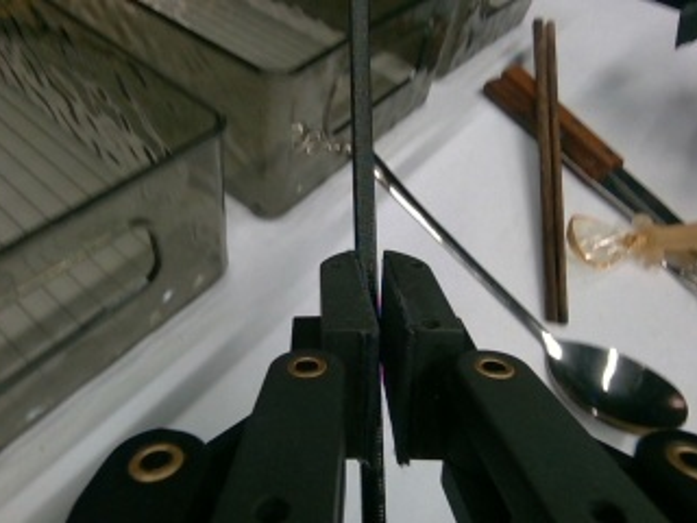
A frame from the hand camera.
Which is at a greater distance from the camera, the surface at 639,297 or the stick @ 362,140?
The surface at 639,297.
How far is the surface at 456,286 away from the stick @ 362,140, in mm? A rough figure will do.
127 mm.
is the surface at 292,59 further away than 200 mm from cam
Yes.
Say the depth of the surface at 456,286. Measure in mm. A rough figure will do.
220 mm.
what depth is the surface at 621,29 at
Measure in mm. A rough figure will do.
418 mm.
Does the surface at 92,166 sit beyond the 100 mm mark from the camera?
Yes.
